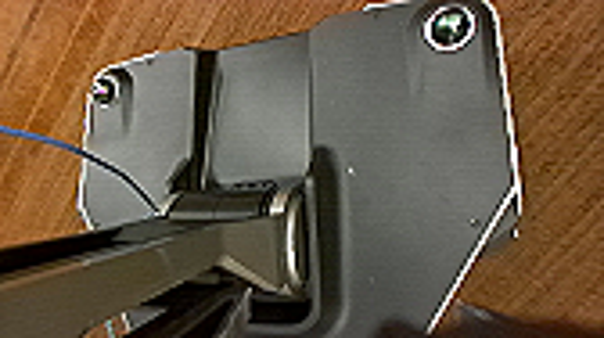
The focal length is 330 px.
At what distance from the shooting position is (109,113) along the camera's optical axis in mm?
556

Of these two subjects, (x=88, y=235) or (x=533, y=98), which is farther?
(x=533, y=98)

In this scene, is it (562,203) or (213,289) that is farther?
(562,203)

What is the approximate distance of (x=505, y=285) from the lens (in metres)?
0.60

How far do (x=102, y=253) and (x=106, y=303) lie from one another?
0.084 ft

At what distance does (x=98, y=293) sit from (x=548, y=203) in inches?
26.87

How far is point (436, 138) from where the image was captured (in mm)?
387

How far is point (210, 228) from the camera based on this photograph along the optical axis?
0.25 m

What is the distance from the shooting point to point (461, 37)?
1.253 feet

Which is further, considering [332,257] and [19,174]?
[19,174]

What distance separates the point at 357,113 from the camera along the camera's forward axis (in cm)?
41.4

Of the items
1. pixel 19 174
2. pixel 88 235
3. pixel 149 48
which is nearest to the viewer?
pixel 88 235

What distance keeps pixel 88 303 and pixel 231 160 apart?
36.1 cm

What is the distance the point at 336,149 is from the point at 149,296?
0.28 meters

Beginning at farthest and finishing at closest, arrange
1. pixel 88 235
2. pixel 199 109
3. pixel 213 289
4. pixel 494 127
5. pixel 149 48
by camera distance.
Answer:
pixel 149 48, pixel 199 109, pixel 494 127, pixel 213 289, pixel 88 235

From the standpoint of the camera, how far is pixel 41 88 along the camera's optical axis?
971 millimetres

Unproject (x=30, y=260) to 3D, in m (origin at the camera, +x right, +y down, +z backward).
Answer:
(-0.146, 0.050, -0.174)

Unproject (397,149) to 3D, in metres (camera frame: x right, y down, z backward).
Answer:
(0.117, -0.024, -0.397)

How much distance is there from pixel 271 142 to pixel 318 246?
0.574 feet

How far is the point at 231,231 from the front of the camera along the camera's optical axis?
10.74 inches

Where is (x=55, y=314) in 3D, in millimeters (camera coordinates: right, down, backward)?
(-111, 66, -146)

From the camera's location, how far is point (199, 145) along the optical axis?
512mm

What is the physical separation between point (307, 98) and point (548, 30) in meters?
0.47
